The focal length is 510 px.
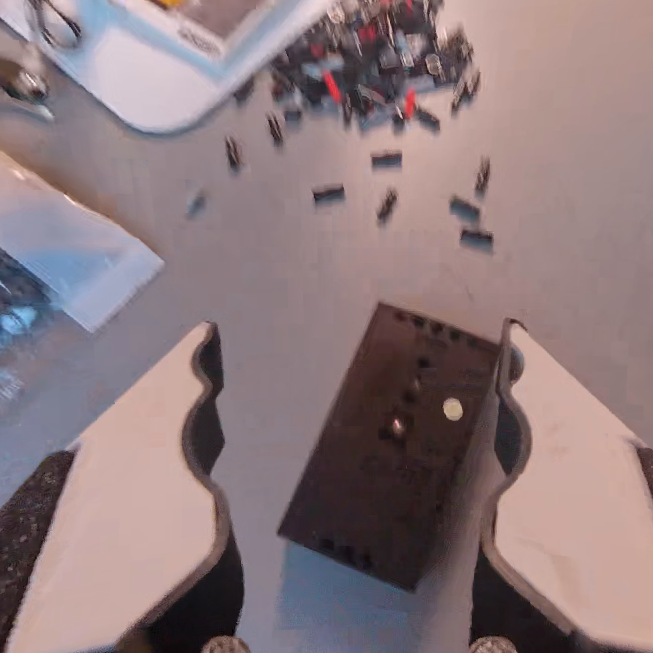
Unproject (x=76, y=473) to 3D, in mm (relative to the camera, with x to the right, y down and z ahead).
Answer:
(-41, 25, 87)

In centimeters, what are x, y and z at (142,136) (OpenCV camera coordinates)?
(-9.5, -9.8, 29.2)

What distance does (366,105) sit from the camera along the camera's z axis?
0.28 m

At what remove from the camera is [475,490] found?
0.21m

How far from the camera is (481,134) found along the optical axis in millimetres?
272

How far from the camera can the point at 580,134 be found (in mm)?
265

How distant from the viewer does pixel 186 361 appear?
0.385 ft

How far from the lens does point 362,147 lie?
0.28 m

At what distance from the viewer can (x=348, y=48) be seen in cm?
28.6

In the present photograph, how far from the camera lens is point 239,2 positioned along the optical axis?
1.009 feet

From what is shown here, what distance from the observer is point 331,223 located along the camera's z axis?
26.2 cm

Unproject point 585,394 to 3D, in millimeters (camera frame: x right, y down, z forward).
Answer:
(54, 14, 100)
